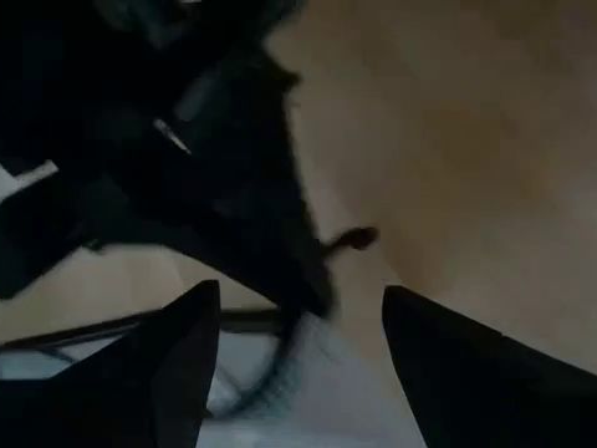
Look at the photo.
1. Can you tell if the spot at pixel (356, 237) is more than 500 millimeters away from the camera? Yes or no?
no
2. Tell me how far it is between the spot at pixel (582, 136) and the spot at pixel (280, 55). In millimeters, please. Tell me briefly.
204 millimeters or so.
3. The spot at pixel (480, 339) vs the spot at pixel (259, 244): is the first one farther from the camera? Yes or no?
no
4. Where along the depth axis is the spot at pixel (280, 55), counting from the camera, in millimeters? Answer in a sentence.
The spot at pixel (280, 55) sits about 313 millimeters away.
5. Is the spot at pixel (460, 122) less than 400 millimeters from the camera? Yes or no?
yes
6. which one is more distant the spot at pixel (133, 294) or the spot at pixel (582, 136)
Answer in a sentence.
It's the spot at pixel (133, 294).
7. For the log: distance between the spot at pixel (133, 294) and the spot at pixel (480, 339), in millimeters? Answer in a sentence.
I'd say 295 millimeters.
